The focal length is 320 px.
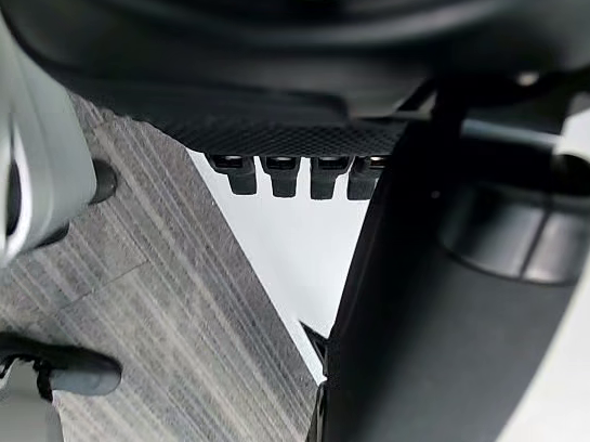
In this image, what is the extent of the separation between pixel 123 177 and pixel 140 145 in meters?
0.06

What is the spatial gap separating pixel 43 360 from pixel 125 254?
19.2 cm

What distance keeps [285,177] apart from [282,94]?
86 mm

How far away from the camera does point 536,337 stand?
0.122 feet

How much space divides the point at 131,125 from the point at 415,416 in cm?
58.0

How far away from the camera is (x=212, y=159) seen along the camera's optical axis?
11.6 cm

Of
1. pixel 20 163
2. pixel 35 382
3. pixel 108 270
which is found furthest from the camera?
pixel 108 270

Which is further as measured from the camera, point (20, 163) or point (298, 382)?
point (298, 382)

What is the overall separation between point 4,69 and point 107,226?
1.277 feet

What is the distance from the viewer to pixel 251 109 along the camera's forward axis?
0.191ft

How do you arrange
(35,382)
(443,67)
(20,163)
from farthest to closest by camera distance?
(35,382) → (20,163) → (443,67)

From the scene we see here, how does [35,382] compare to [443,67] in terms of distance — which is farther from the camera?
[35,382]

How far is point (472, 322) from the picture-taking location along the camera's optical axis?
0.121ft

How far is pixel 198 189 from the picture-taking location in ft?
1.89

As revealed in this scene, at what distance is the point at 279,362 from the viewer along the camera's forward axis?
667 mm

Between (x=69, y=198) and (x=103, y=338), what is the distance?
395mm

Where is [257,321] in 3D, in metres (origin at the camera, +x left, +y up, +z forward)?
(0.075, -0.203, 0.638)

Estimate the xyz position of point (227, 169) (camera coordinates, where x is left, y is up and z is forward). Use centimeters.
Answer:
(2.5, 1.9, 12.6)

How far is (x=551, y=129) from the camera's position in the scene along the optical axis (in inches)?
1.62

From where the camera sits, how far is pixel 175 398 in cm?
57.6

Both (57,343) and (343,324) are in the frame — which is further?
(57,343)

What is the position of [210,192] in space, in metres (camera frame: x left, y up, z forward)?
(0.148, 0.049, 0.585)

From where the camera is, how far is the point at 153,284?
551 millimetres
